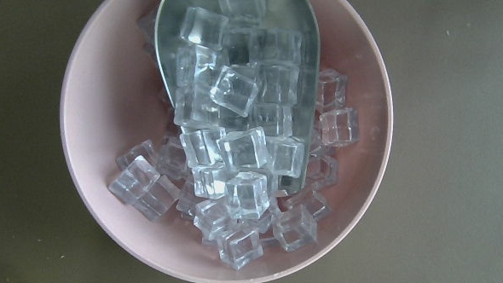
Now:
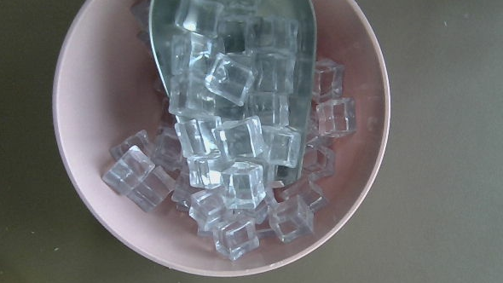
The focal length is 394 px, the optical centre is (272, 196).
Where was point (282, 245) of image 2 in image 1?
[286, 254]
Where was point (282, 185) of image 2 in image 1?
[286, 194]
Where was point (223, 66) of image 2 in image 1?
[228, 79]
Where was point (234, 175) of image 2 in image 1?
[239, 185]
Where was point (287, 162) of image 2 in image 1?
[291, 172]
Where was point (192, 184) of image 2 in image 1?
[196, 194]
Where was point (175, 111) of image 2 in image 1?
[180, 122]
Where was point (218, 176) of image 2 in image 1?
[223, 185]
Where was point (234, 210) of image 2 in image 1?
[239, 220]
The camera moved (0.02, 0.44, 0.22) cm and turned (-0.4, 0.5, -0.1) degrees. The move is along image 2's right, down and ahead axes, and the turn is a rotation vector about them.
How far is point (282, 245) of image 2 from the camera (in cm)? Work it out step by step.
Match in image 1: (286, 254)
Lens distortion: small
Without the rotation = (286, 254) rotated by (0.4, -0.5, 0.1) degrees = (282, 251)
Shift in y = 251 − 245 = 6 px, too small to triangulate
Depth ≈ 26.5 cm
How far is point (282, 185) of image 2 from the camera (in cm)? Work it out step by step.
Match in image 1: (286, 194)
Lens distortion: small
Without the rotation = (286, 194) rotated by (0.4, -0.5, 0.1) degrees = (283, 191)
Shift in y = 191 − 185 = 6 px, too small to triangulate
Depth ≈ 26.7 cm
